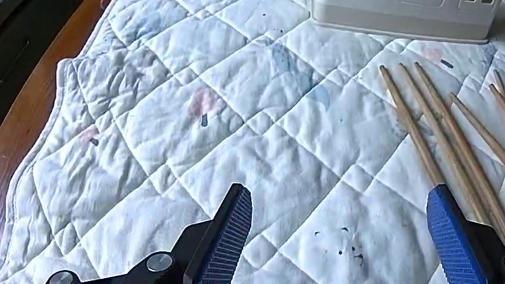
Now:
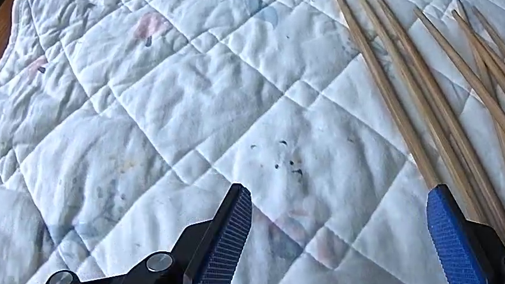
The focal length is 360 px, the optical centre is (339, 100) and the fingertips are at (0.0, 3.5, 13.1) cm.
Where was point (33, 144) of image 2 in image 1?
[94, 220]
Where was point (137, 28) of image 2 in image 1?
[191, 104]
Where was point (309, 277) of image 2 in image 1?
out of view
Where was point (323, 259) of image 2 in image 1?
out of view
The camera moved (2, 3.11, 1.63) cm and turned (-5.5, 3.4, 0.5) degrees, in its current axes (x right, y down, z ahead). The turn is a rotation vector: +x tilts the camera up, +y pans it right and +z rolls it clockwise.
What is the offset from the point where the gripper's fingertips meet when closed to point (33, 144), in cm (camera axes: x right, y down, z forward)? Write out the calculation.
Match in image 1: (94, 220)
Lens distortion: too large to triangulate
Depth ≈ 14.6 cm
Right of the camera ≈ -17.2 cm
Down from the camera ≈ 2.5 cm
From the fingertips = (right, down, depth) − fingertips = (-17.2, 2.5, 14.6) − (0.0, 3.5, 13.1) = (-17.2, -1.0, 1.5) cm
Between the fingers? no
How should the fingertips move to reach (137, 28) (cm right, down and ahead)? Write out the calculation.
Match in image 1: (191, 104)
Lens distortion: too large to triangulate
Depth ≈ 21.8 cm
Right of the camera ≈ -14.0 cm
Down from the camera ≈ -5.0 cm
From the fingertips = (right, down, depth) − fingertips = (-14.0, -5.0, 21.8) − (0.0, 3.5, 13.1) = (-14.0, -8.5, 8.7) cm
Between the fingers? no
